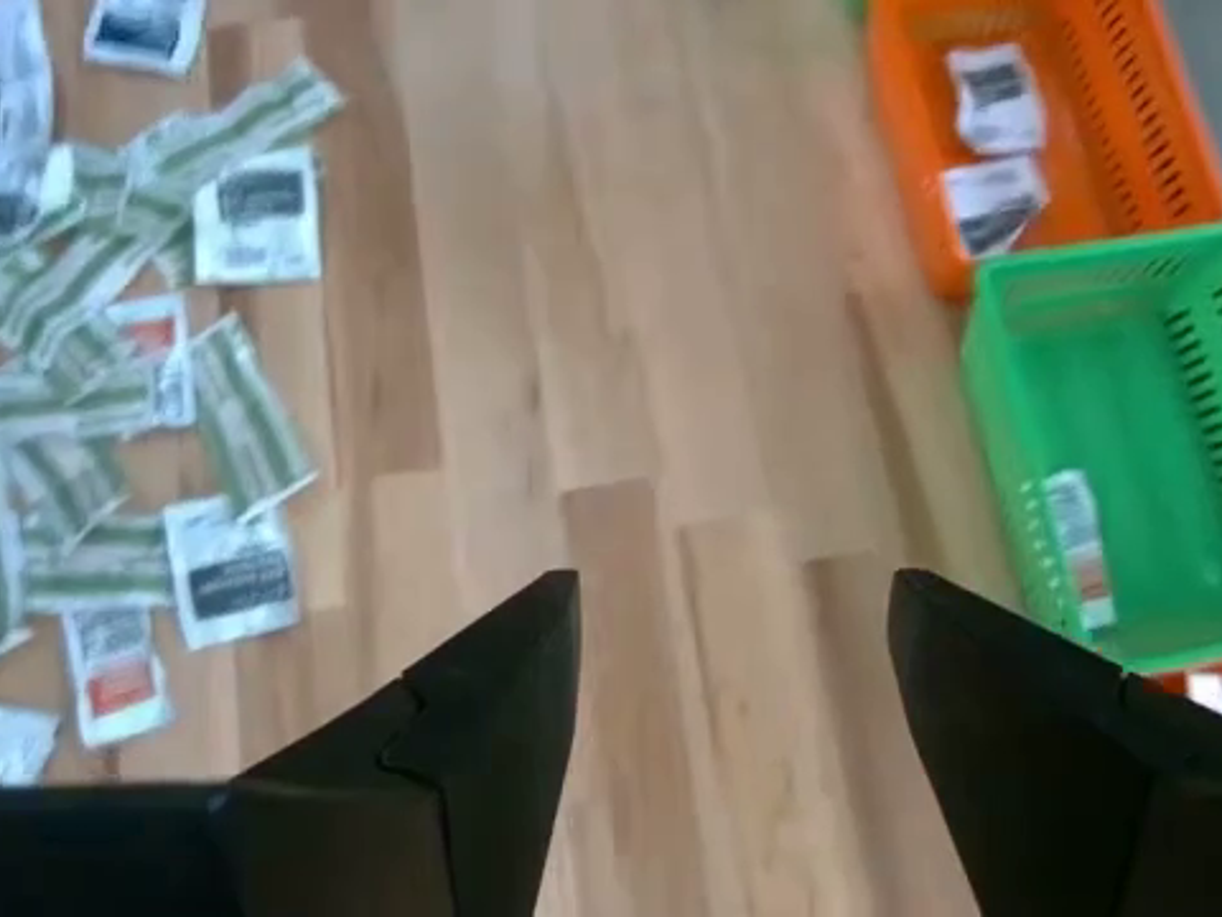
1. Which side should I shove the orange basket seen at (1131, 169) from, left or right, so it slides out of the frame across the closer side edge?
Left
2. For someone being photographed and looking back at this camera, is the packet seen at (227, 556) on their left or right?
Right
